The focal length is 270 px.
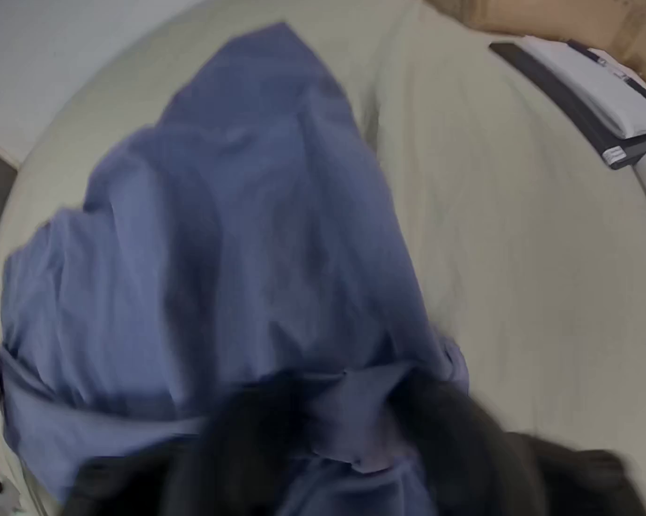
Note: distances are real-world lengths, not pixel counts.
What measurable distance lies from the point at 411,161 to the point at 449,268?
0.061 meters

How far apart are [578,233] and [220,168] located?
210mm

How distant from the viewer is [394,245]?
0.360ft

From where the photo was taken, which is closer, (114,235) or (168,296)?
(168,296)

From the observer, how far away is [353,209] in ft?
0.391

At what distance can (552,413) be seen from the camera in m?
0.075

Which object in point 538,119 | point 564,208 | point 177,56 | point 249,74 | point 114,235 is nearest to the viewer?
point 564,208

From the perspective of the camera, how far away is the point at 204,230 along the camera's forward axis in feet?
0.460

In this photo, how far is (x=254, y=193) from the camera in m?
0.139

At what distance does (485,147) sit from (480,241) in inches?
2.37

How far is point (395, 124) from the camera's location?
140 mm

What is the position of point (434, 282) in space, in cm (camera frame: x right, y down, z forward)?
(4.8, 1.0, 10.8)

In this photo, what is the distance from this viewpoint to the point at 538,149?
117 mm

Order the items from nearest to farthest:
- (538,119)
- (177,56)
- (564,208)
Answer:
1. (564,208)
2. (538,119)
3. (177,56)

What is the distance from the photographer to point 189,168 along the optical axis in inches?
6.09

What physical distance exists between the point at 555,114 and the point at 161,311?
0.280 m

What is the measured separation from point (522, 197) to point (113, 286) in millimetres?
254

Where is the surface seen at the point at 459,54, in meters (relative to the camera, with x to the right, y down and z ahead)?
(0.108, -0.170, 0.158)

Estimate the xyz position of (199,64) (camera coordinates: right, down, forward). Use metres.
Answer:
(-0.148, -0.222, 0.236)

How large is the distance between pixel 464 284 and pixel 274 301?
8.5 centimetres

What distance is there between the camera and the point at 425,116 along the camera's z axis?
0.455 feet

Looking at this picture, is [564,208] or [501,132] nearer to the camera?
[564,208]

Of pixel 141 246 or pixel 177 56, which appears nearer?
pixel 141 246
